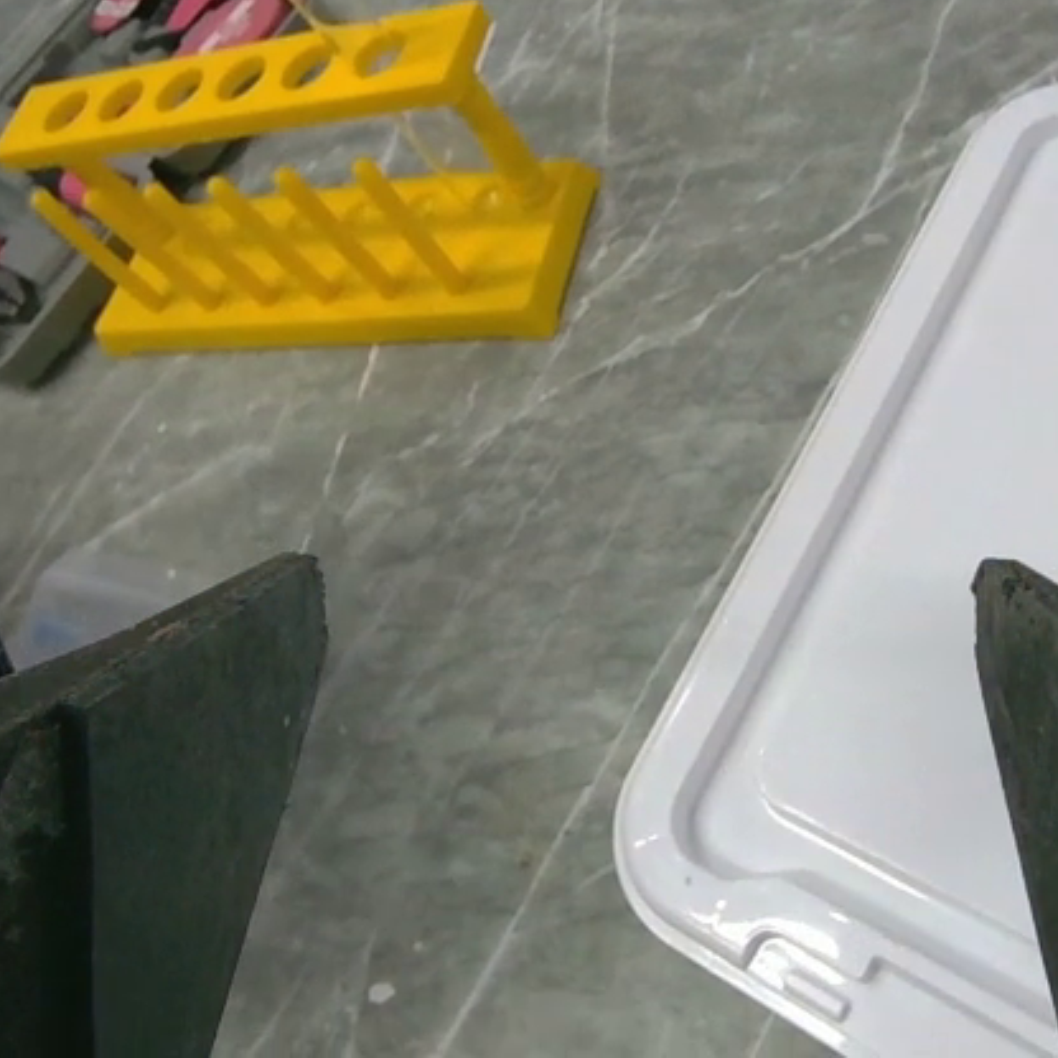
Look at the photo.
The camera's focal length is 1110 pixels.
1. Planning a pinch grasp: is the yellow test-tube rack narrower than the 20 cm finger gap?
Yes.
2. What is the distance between the camera and the yellow test-tube rack? Round it.
Around 43 cm.
